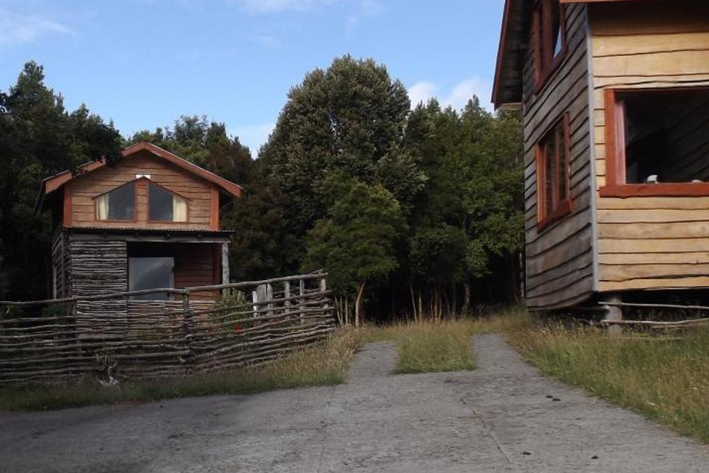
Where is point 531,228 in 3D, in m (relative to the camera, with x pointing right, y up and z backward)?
(3.07, 0.12, -17.93)

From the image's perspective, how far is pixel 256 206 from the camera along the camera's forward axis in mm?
37921

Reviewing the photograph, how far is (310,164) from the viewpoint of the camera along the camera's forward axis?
37.8 metres

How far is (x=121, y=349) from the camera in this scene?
628 inches

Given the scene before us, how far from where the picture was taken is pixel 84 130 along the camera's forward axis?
15553 mm

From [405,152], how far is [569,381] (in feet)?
92.3

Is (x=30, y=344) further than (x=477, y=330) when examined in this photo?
No

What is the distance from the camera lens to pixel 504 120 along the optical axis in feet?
146

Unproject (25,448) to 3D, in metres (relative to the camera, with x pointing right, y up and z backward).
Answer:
(-3.12, -2.01, -8.82)

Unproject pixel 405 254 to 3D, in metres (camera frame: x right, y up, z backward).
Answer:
(1.89, -0.72, -37.98)

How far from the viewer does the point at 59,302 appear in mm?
15933

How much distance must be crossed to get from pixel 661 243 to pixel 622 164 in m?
1.10

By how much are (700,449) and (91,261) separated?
22426mm

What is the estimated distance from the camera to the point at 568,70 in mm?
14547

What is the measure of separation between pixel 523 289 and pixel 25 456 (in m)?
36.3

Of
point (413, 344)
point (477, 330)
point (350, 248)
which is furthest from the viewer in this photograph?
point (350, 248)

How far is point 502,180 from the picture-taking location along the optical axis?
4107cm

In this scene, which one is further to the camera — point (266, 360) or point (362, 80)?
point (362, 80)

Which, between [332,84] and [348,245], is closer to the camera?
[348,245]

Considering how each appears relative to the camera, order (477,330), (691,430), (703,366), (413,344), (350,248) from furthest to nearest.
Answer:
(350,248) → (477,330) → (413,344) → (703,366) → (691,430)

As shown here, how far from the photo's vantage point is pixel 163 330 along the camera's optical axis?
1609 centimetres

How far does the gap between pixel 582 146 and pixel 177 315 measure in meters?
6.99

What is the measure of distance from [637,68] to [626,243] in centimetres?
225
